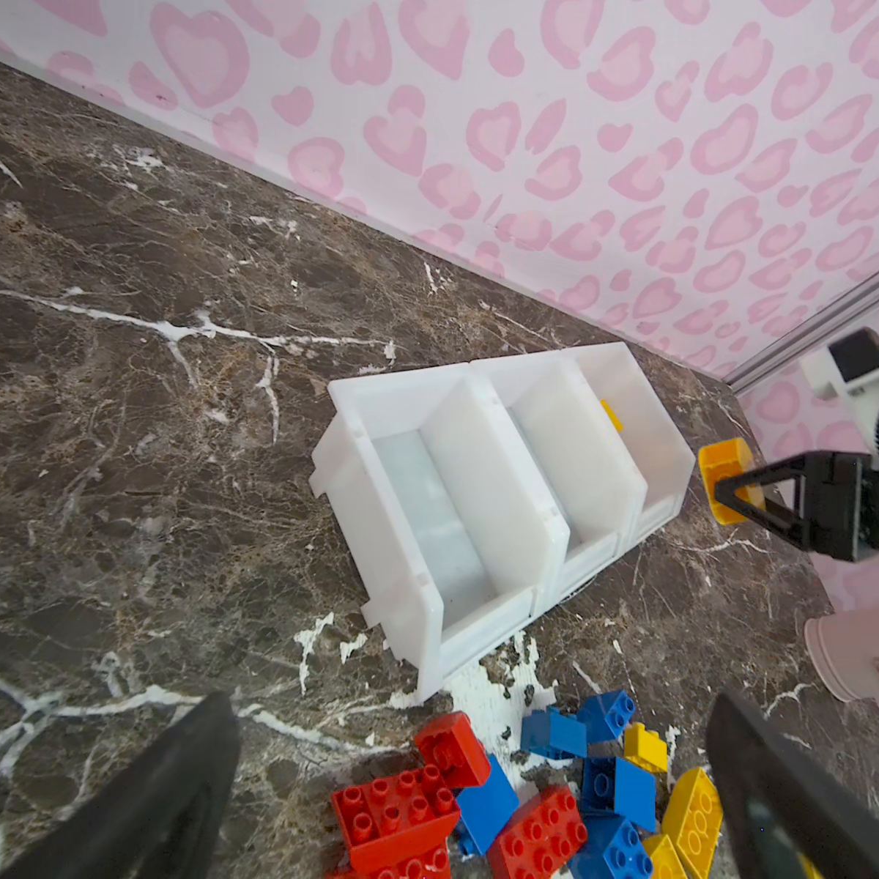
> A hand sweeping in sideways from the left side of the frame would come level with which one first, the yellow brick at column 693, row 816 or the blue lego at column 488, row 803?
the blue lego
> Which side of the yellow brick at column 693, row 816 is its near side to the gripper, left or right, as the camera sees it?
left
